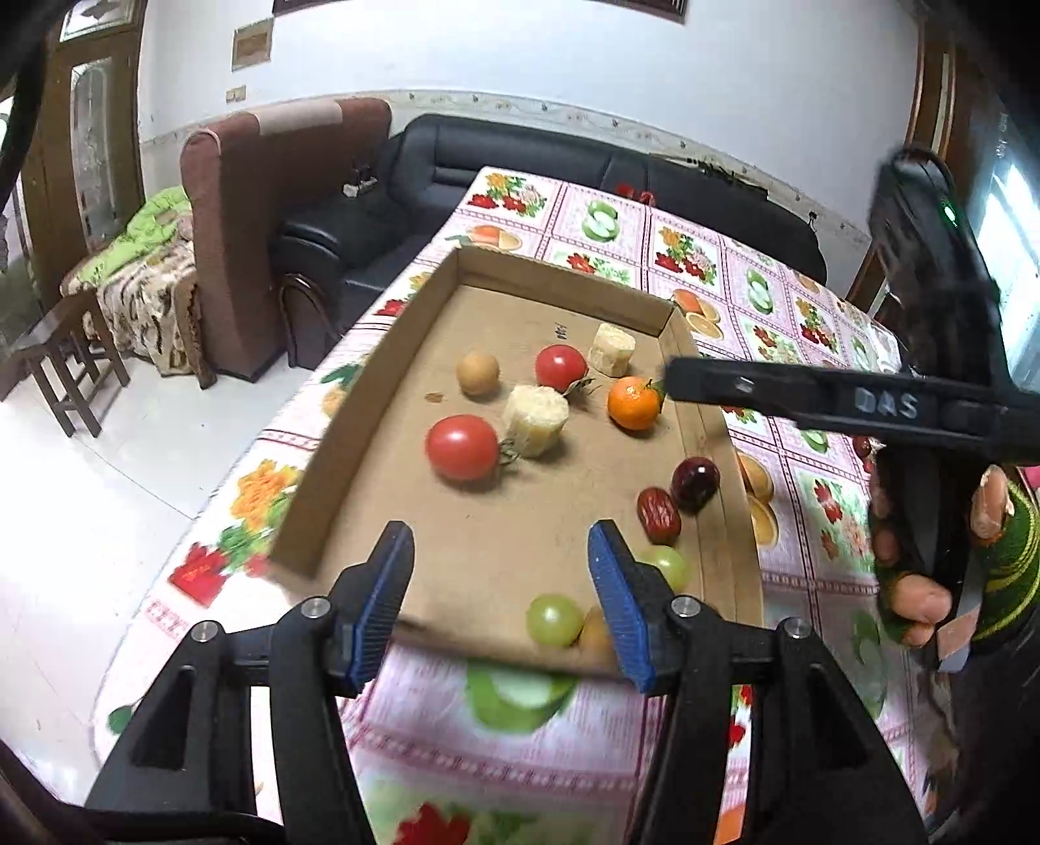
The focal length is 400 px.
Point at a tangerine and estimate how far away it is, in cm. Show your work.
Location: (634, 400)
Edges: (623, 428), (645, 377)
Span in pixels = √((645 − 623)² + (428 − 377)²) = 56 px
Actual span ≈ 3.5 cm
Distance = focal length × actual span ÷ span in pixels = 400 × 3.5 ÷ 56 = 25.0 cm
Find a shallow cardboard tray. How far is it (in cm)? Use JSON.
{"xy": [493, 546], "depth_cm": 18.2}
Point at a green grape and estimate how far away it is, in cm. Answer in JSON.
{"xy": [554, 617], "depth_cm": 14.5}
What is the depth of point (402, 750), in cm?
11.3
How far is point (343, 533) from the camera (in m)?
0.17
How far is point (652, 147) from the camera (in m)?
1.29
